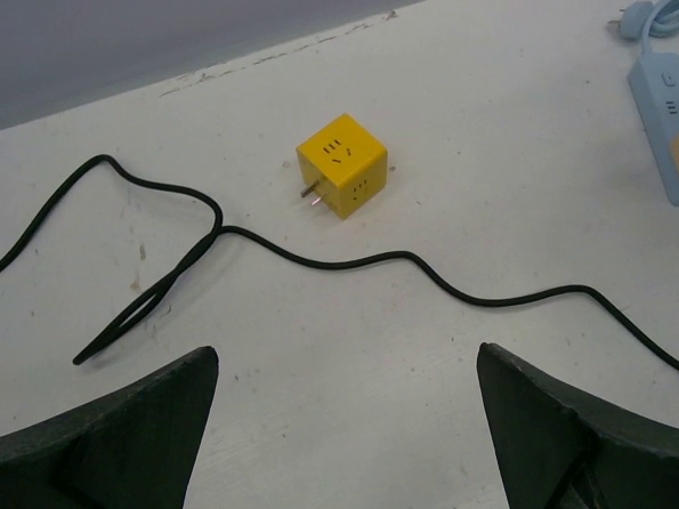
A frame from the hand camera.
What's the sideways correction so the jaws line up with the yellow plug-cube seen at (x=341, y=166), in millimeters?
17 mm left.

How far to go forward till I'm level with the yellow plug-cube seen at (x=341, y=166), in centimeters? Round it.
Around 25 cm.

